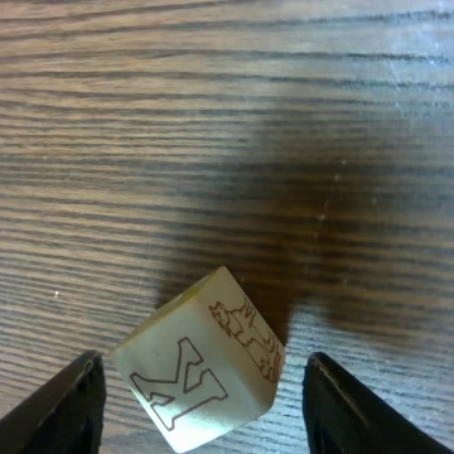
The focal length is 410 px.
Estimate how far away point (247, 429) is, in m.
0.126
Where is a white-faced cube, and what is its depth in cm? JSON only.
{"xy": [198, 360], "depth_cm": 9.2}
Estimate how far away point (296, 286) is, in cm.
11.3
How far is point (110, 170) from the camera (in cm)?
12.4
